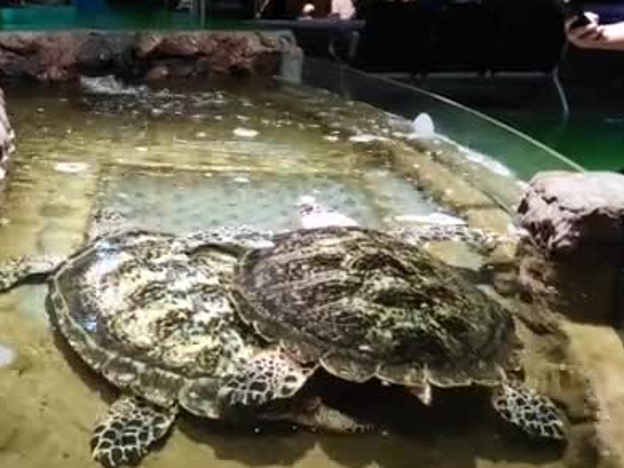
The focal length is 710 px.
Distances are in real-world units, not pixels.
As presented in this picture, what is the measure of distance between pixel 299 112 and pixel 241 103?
0.57 metres

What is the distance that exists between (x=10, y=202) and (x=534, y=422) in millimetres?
2814

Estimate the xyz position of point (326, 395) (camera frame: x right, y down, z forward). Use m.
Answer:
(0.04, 0.50, 2.21)

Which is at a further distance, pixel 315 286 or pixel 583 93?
pixel 583 93

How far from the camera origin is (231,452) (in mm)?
1992

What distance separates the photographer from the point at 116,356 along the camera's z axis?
2174 mm

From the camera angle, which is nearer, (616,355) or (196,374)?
(196,374)

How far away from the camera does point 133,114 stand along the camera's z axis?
5.80m

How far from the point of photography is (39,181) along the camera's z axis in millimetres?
4009

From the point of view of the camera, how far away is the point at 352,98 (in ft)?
22.3

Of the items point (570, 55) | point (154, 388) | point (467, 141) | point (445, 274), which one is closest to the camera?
point (154, 388)

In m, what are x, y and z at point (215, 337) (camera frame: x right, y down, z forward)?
(-0.31, 0.33, 2.23)

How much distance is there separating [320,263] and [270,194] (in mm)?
1739

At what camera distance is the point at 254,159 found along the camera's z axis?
4.78 m

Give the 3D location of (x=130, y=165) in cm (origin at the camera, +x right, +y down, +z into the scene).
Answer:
(-116, -44, 444)

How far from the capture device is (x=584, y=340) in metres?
2.79

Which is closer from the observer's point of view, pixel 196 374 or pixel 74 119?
pixel 196 374

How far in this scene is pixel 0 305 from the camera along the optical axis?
265 cm

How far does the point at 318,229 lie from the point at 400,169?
209 cm

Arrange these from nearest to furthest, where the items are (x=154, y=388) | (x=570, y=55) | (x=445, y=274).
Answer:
(x=154, y=388), (x=445, y=274), (x=570, y=55)

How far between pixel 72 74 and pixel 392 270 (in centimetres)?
548

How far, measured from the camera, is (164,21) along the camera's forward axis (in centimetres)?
825

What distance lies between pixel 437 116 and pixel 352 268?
3.50 meters
